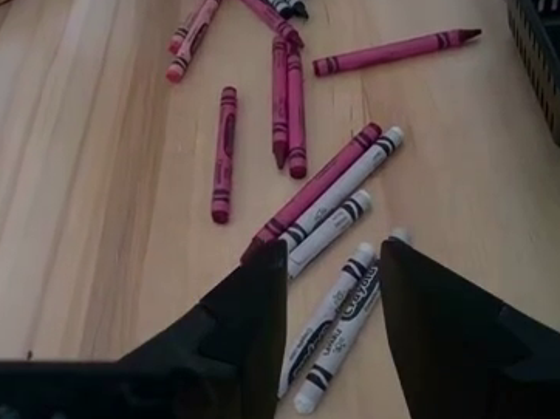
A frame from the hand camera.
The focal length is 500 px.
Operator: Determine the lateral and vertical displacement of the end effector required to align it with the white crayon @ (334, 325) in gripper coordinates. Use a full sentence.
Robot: To center the white crayon @ (334, 325) on the tool axis, the gripper moves 0.6 cm right and 6.7 cm down.
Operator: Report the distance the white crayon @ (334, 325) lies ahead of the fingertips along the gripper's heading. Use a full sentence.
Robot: Along where the gripper points, the separation between its tips and the white crayon @ (334, 325) is 7.0 cm.
